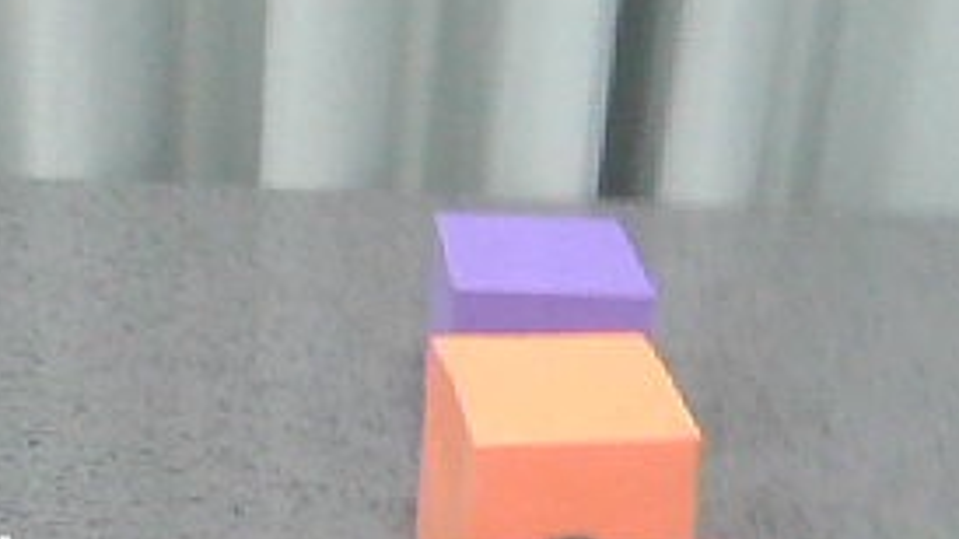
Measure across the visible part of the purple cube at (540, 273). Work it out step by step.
Actual span ≈ 6.3 cm
Edge pixels: (435, 273), (645, 273)
Span in the image = 645 - 435 = 210 px
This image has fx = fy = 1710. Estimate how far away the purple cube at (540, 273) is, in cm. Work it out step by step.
Depth = focal length · actual span / span in the image = 1710 · 6.3 / 210 = 51.3 cm
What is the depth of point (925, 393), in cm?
59.5
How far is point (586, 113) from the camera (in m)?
0.733
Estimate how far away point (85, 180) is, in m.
0.703
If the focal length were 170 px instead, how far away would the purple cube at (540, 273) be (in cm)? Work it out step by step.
Depth = focal length · actual span / span in the image = 170 · 6.3 / 210 = 5.1 cm
